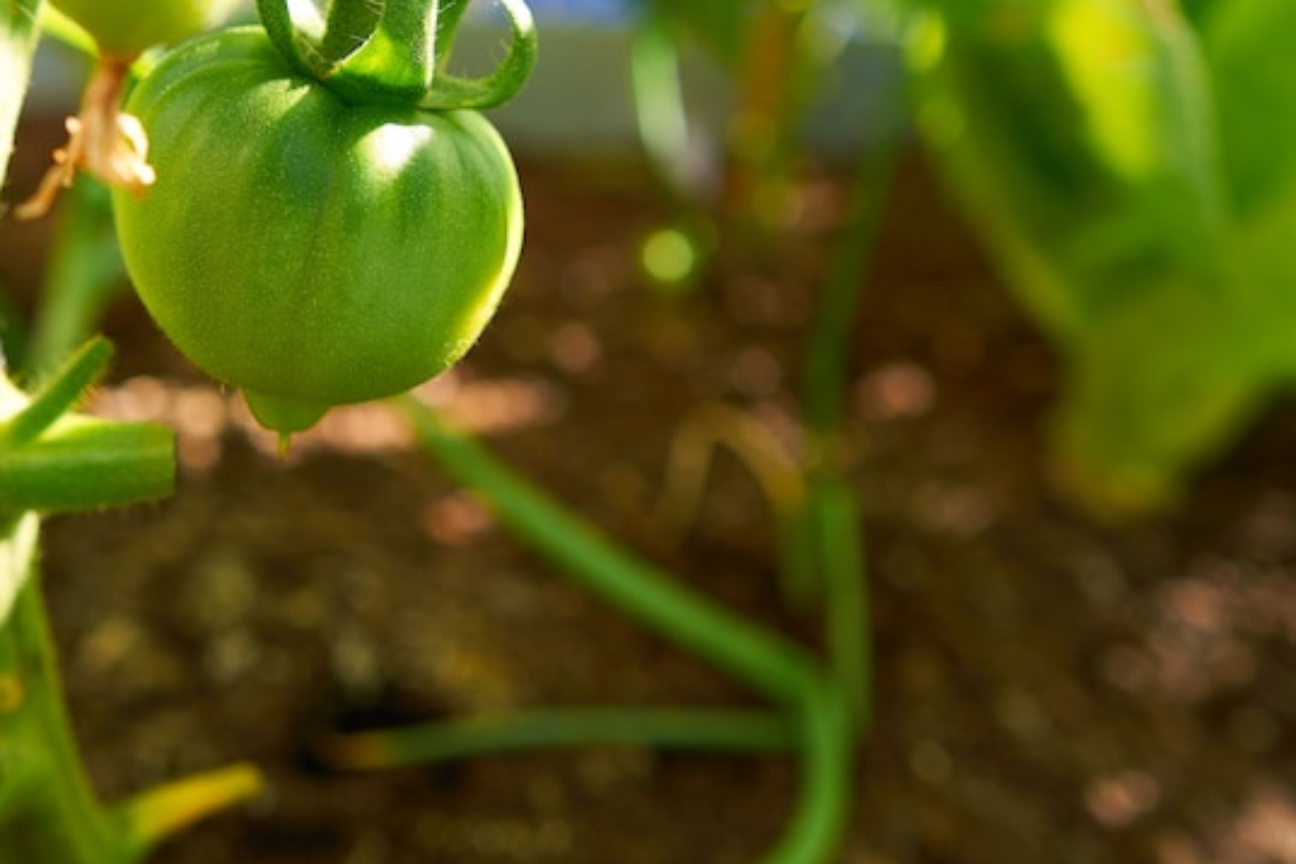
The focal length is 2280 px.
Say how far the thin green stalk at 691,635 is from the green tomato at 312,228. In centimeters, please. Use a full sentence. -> In the real scene, the thin green stalk at 691,635 and the green tomato at 312,228 are separated by 20.9 centimeters, point to point.
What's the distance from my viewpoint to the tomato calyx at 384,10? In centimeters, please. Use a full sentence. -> The camera is separated from the tomato calyx at 384,10 by 24.1 centimeters.
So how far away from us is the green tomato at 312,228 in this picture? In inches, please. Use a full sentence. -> The range from the camera to the green tomato at 312,228 is 9.6 inches.
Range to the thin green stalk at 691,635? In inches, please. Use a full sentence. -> The range from the camera to the thin green stalk at 691,635 is 16.9 inches.
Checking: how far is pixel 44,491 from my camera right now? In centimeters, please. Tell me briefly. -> From the lens, pixel 44,491 is about 27.2 centimeters away.
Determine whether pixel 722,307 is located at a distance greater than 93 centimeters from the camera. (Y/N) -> N.
